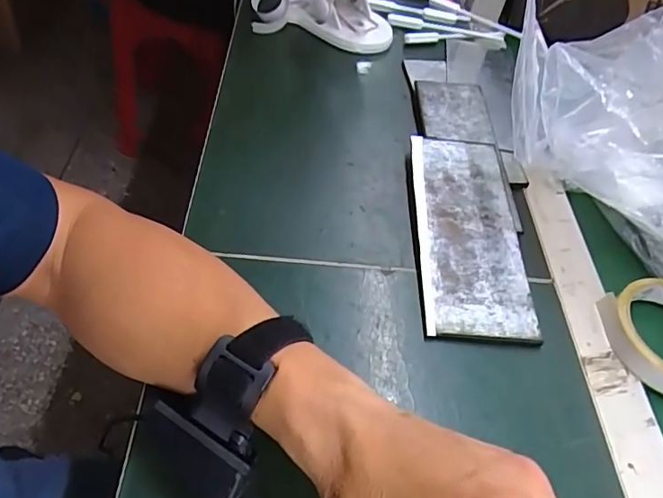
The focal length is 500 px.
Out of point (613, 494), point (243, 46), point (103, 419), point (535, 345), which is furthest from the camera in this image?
point (103, 419)

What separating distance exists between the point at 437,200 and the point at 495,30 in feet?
1.104

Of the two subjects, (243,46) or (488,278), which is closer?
(488,278)

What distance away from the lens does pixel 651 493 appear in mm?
319

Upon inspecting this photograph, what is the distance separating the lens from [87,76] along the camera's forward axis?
1401 millimetres

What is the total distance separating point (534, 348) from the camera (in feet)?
1.209

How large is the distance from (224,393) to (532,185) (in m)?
0.366

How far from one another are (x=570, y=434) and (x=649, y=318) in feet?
0.479

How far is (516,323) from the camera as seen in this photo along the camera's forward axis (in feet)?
1.232

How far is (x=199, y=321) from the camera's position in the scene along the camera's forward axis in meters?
0.283

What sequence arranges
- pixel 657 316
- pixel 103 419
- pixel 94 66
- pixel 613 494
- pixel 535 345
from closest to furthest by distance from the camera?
1. pixel 613 494
2. pixel 535 345
3. pixel 657 316
4. pixel 103 419
5. pixel 94 66

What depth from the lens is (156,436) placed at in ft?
0.969

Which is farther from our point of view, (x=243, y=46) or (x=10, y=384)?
(x=10, y=384)

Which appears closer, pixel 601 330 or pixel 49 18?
pixel 601 330

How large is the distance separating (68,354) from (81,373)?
0.051 meters

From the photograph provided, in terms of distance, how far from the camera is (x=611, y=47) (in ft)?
1.446

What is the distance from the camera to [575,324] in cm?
38.7

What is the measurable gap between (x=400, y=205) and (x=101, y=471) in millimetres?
371

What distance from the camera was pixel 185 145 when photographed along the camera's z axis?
1350 mm

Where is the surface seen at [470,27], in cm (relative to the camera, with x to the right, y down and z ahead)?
(18.3, -29.3, 66.6)

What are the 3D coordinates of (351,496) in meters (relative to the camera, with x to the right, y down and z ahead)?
(0.008, 0.102, 0.211)

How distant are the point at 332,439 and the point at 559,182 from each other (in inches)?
14.45

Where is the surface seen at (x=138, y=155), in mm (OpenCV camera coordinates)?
(-559, -271, 1432)
